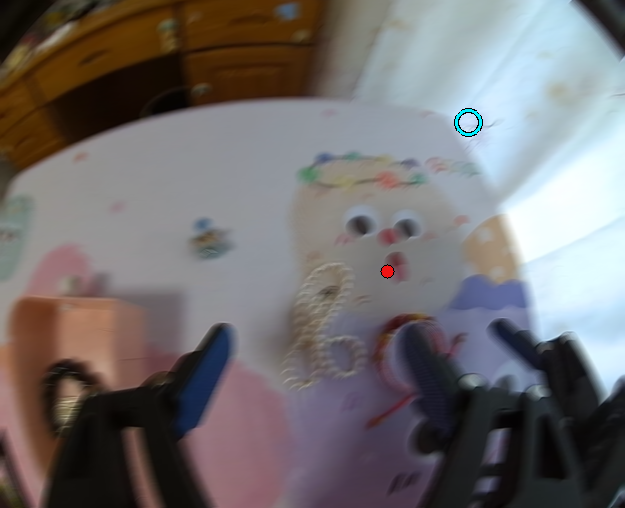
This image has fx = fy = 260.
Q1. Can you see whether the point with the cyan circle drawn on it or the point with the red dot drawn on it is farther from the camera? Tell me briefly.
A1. That would be the point with the cyan circle drawn on it.

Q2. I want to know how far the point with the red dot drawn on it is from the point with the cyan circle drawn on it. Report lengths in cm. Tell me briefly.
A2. Somewhere around 27 centimetres.

